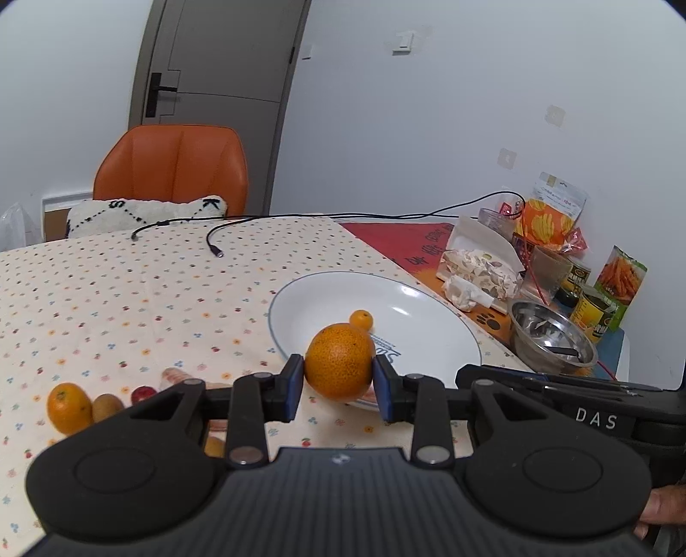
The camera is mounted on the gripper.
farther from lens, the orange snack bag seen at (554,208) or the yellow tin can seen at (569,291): orange snack bag
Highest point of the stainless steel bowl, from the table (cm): 4.7
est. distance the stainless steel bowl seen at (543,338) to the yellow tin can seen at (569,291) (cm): 30.5
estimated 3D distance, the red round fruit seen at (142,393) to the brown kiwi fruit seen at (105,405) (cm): 3.1
